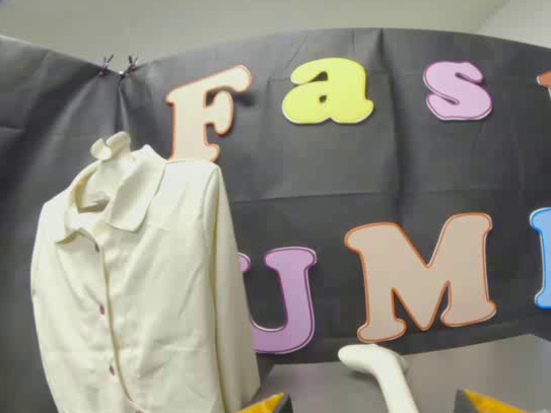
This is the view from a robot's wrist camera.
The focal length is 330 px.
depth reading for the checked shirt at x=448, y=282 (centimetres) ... can't see any checked shirt
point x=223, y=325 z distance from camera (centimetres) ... 39
